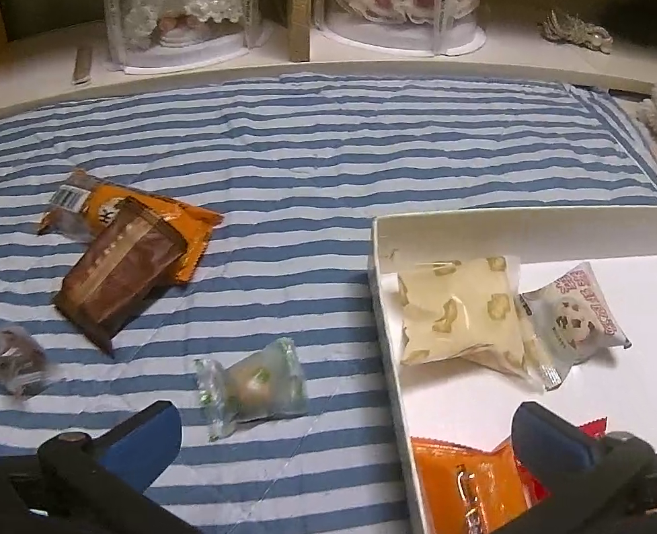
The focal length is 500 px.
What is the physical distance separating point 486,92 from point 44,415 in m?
0.467

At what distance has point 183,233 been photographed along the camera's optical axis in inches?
12.13

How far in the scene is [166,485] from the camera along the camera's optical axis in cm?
22.7

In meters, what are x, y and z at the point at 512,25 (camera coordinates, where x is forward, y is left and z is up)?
(0.580, -0.240, 0.324)

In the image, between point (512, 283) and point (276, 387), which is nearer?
point (276, 387)

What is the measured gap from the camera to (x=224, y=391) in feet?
0.805

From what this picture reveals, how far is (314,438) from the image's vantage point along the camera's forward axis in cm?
25.1

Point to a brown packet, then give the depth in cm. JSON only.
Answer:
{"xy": [120, 273], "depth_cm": 27.8}

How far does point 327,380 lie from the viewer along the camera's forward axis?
0.272 m

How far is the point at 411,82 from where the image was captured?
46.8 centimetres

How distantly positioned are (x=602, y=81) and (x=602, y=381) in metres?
0.411

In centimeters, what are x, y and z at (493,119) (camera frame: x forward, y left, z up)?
(43.0, -15.0, 13.7)

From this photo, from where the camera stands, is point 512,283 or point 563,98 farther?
point 563,98

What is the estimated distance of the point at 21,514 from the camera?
0.060 metres

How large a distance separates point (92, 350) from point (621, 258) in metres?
0.373

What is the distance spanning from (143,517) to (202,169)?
32.2cm

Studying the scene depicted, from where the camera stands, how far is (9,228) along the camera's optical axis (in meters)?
0.318

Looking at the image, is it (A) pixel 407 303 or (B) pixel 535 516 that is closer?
(B) pixel 535 516
